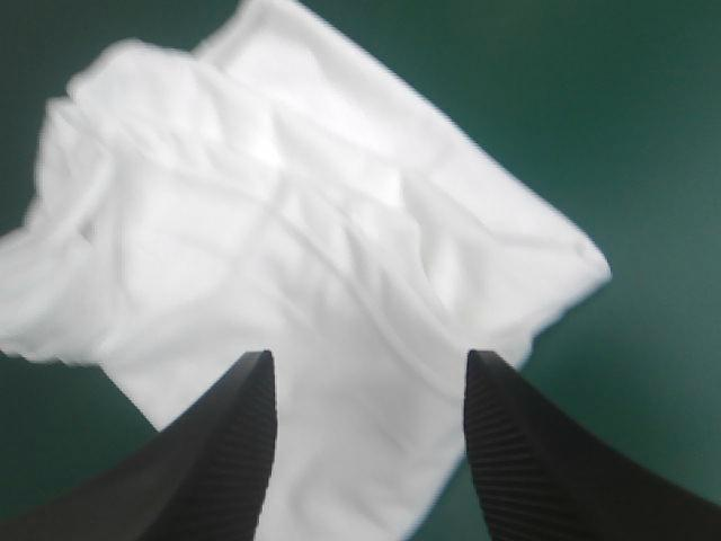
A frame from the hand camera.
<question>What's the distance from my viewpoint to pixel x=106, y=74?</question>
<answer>0.282 m</answer>
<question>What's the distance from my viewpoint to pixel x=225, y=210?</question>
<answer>0.273 m</answer>
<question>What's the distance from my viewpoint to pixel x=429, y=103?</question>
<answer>0.265 m</answer>
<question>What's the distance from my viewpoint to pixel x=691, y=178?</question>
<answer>0.218 m</answer>
